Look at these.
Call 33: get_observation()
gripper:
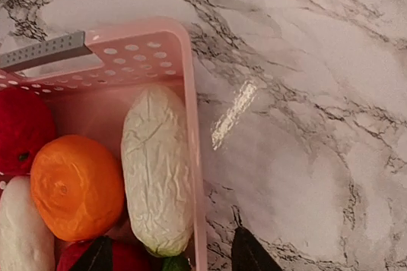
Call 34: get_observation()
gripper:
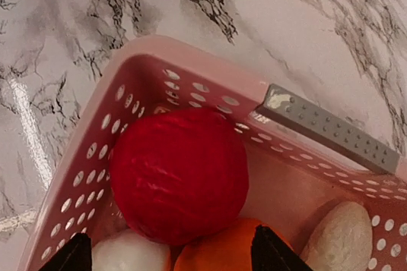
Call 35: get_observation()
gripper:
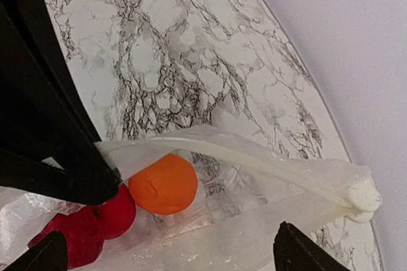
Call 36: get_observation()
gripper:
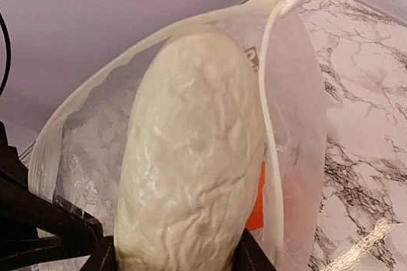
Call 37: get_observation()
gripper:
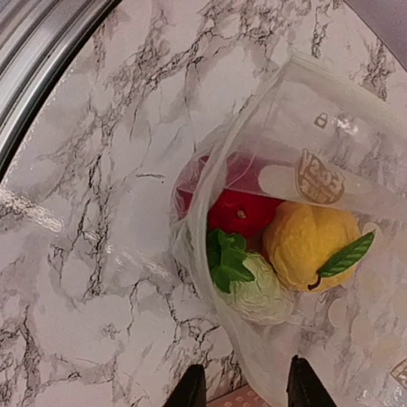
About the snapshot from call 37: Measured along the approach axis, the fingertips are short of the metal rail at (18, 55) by 195 mm.
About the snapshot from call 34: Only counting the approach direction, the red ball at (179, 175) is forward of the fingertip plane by 24 mm.
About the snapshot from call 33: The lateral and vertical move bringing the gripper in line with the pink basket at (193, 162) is 13 mm right and 9 mm up.
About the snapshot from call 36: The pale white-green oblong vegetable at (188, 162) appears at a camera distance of 73 mm.
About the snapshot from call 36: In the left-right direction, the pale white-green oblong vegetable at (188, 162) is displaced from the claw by 5 mm right.
